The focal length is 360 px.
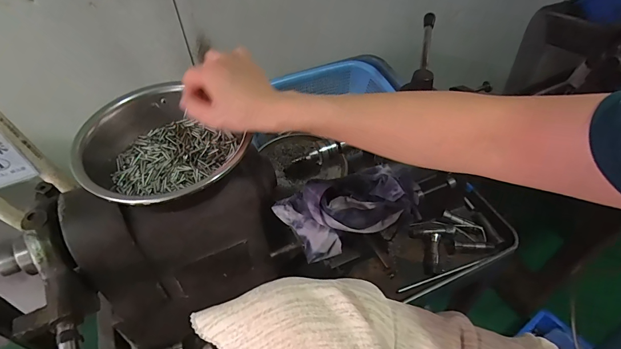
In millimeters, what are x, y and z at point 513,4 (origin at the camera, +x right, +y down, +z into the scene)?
(667, -558, 1191)

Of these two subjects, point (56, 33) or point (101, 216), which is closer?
point (101, 216)

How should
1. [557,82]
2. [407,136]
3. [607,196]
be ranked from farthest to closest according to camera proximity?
[557,82] > [407,136] > [607,196]

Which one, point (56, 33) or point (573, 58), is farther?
point (573, 58)

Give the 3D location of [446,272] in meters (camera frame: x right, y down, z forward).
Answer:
(0.239, 0.172, 0.637)

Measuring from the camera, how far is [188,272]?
0.477 m

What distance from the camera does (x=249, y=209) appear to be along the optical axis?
458 millimetres

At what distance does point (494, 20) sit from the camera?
49.06 inches

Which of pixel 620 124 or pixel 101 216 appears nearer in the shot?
pixel 620 124

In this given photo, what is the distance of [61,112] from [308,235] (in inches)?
25.69

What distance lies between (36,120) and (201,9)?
413mm

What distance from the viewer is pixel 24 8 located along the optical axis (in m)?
0.639

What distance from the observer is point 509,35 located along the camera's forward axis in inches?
51.96

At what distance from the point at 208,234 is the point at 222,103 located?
0.584ft

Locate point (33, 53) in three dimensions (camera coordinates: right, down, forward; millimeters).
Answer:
(-528, -231, 690)

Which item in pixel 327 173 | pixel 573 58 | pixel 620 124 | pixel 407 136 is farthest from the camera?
pixel 573 58

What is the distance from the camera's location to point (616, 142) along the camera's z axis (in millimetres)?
237

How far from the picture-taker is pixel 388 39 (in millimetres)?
1126

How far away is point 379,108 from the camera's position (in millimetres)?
333

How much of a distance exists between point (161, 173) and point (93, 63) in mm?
491

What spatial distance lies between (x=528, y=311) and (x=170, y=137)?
48.48 inches

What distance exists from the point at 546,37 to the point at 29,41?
4.100 feet

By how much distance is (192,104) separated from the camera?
365 mm
